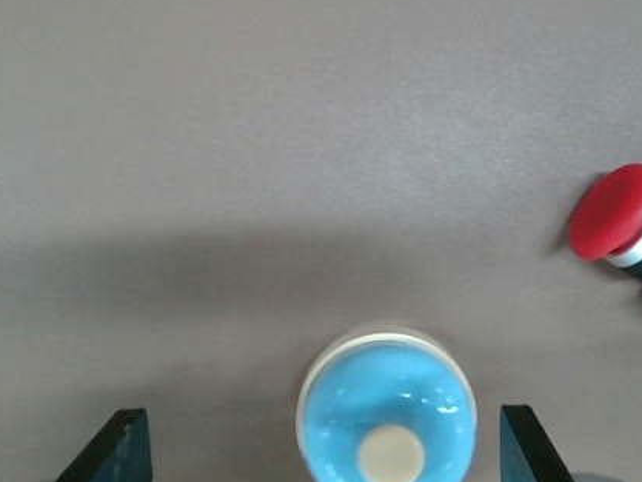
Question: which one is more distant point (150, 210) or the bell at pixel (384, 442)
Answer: Point (150, 210) is further.

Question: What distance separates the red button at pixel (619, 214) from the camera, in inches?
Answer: It's 7.4 in away.

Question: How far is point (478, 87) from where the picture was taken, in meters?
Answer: Roughly 0.215 m.

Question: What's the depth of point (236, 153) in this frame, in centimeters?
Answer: 22.0 cm, roughly.

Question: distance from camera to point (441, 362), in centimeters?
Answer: Roughly 20.4 cm from the viewpoint.

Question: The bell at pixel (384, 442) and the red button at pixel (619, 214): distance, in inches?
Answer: Around 4.1 in.

